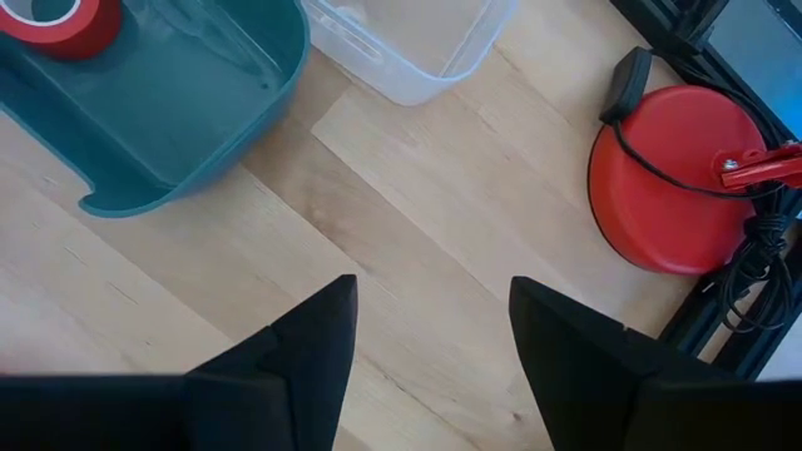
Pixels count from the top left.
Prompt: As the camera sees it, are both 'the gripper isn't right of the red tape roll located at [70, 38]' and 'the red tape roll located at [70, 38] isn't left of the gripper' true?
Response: no

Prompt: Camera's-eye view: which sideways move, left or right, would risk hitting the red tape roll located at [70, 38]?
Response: left

